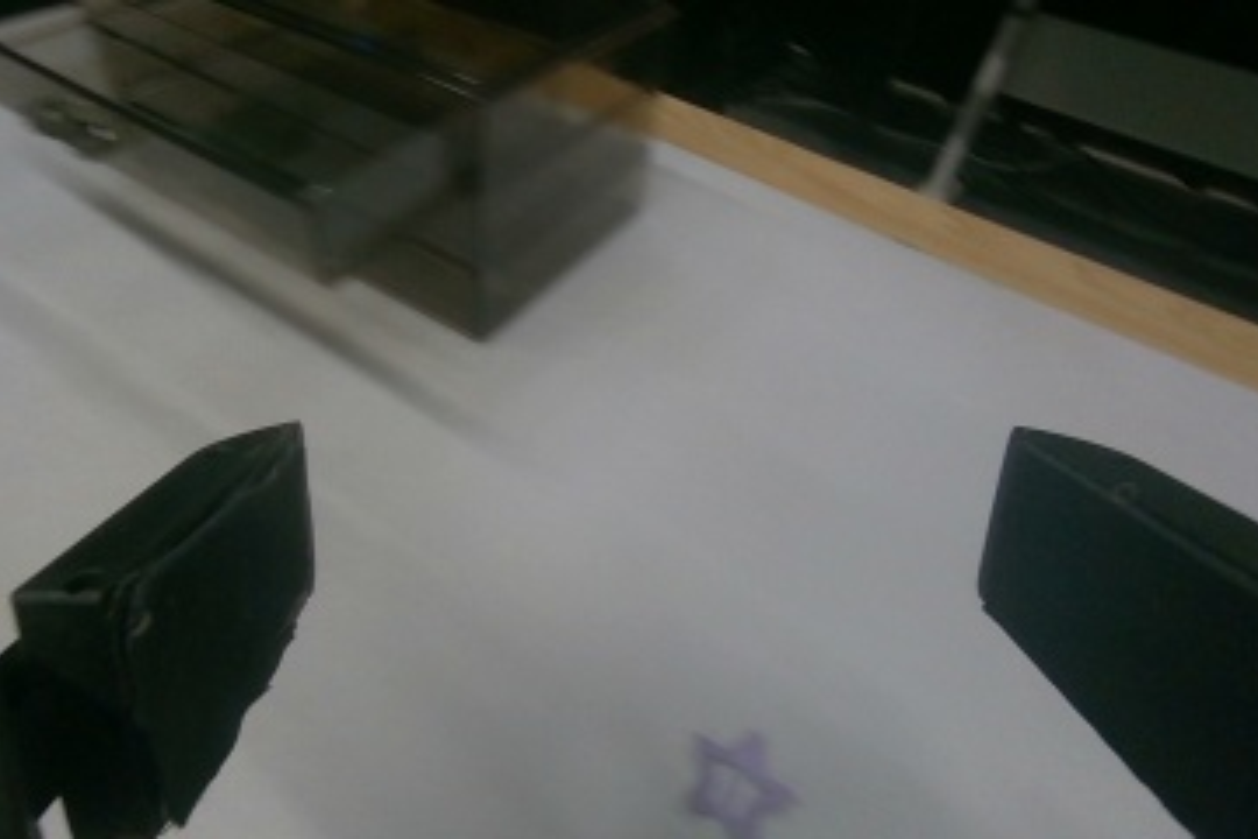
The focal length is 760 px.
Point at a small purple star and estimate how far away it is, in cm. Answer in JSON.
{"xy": [735, 777], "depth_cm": 20.6}
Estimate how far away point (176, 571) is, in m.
0.06
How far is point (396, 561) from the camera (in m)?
0.24
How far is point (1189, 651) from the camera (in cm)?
6.8
